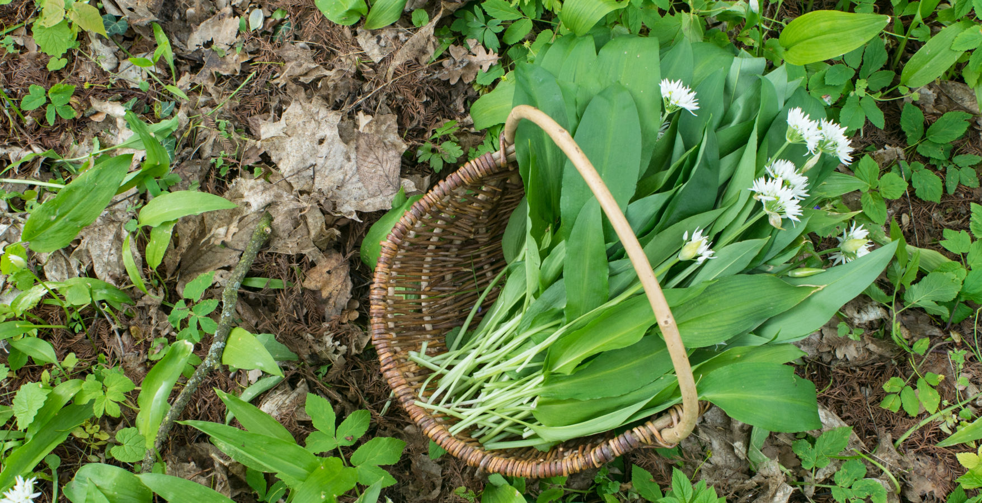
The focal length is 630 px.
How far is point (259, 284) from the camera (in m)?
0.644
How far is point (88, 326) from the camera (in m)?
0.646
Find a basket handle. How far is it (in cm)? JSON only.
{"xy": [633, 255], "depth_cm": 41.5}
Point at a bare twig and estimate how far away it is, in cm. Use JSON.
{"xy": [217, 340], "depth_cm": 60.3}
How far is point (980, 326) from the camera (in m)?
0.671
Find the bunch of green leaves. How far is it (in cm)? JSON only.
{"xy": [662, 213], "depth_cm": 52.1}
